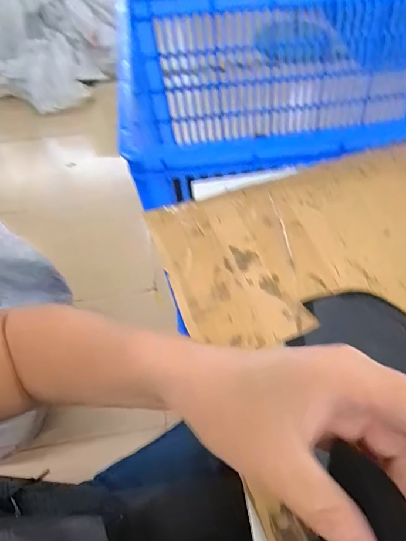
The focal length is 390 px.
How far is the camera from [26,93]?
2209 mm

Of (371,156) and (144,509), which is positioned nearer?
(144,509)

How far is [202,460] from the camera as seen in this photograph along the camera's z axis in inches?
17.51

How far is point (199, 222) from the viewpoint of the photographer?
0.461 meters

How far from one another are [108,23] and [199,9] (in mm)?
1868

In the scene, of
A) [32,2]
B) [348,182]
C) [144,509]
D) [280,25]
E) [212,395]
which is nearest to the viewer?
[212,395]

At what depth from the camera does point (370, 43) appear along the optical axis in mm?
894

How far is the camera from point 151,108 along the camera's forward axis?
0.941 meters

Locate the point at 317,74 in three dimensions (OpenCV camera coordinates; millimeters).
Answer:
(256, -400, 902)

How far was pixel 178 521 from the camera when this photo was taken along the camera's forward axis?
0.397 metres

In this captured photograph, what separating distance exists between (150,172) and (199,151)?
67mm

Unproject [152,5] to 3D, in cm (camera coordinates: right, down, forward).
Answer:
(-7.4, -44.8, 81.5)

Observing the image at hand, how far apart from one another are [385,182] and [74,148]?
1.881 m

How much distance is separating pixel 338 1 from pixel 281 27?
12.6 centimetres

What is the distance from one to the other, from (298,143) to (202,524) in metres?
0.479

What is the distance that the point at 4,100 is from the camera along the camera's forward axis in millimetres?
2248

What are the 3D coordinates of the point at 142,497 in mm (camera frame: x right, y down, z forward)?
(-65, 256, 410)

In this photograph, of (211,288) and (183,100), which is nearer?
(211,288)

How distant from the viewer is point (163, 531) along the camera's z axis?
384mm

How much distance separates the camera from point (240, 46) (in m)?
0.872

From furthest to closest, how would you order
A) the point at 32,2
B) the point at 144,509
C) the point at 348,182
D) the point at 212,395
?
the point at 32,2, the point at 348,182, the point at 144,509, the point at 212,395

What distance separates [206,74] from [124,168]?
3.600 feet

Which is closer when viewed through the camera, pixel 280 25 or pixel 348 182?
pixel 348 182
